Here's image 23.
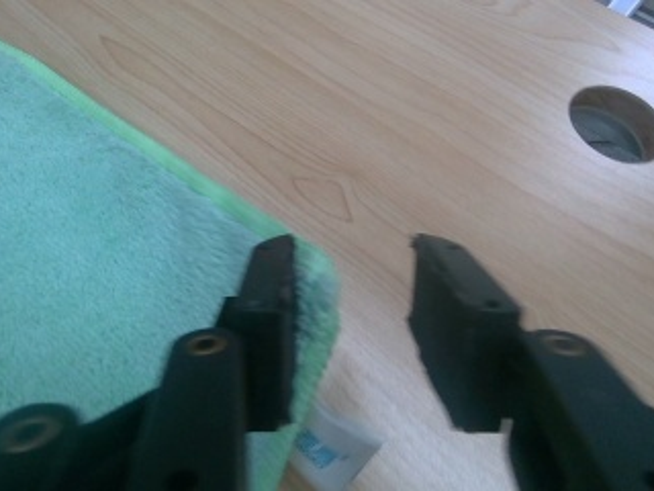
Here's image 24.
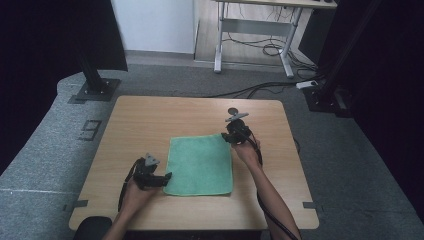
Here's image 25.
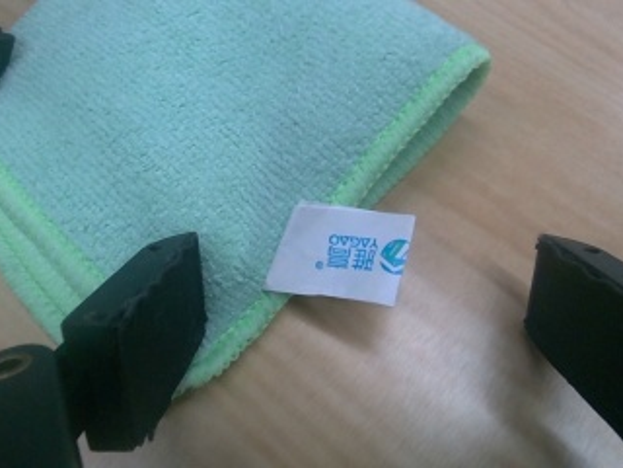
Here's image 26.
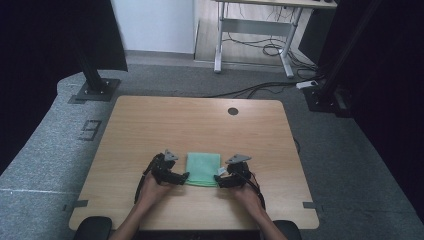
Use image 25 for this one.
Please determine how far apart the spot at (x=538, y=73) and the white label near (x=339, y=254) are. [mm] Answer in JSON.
{"value_mm": 101}
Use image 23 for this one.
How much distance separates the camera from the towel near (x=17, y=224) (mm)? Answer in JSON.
{"value_mm": 169}
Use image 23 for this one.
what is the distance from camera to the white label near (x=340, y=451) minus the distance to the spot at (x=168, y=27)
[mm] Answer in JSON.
{"value_mm": -76}
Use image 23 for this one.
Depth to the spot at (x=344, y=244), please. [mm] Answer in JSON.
{"value_mm": 180}
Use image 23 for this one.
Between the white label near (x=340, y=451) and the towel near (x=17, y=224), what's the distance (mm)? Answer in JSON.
{"value_mm": 148}
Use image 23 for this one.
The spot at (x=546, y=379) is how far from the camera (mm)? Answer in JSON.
{"value_mm": 64}
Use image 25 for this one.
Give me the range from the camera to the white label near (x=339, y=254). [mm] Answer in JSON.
{"value_mm": 88}
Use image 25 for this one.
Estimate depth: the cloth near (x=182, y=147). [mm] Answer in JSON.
{"value_mm": 102}
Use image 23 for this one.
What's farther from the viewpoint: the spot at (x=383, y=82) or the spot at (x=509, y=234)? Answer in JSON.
{"value": "spot at (x=383, y=82)"}
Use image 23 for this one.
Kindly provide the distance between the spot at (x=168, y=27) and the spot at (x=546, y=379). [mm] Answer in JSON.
{"value_mm": 234}
